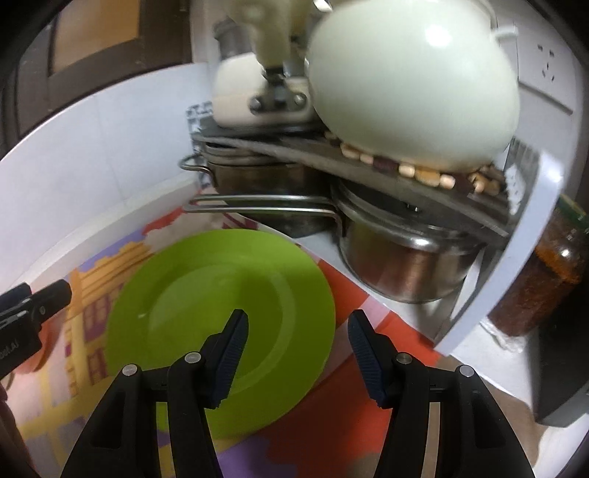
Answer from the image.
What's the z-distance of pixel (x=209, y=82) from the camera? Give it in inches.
10.4 inches.
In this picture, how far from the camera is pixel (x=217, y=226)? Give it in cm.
29.3 centimetres.
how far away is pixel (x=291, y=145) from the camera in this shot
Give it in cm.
15.9 centimetres.
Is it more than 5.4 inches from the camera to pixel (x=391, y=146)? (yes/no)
No.
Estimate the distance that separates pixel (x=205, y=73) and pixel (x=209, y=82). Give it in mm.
18 millimetres.
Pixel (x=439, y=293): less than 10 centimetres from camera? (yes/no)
No.
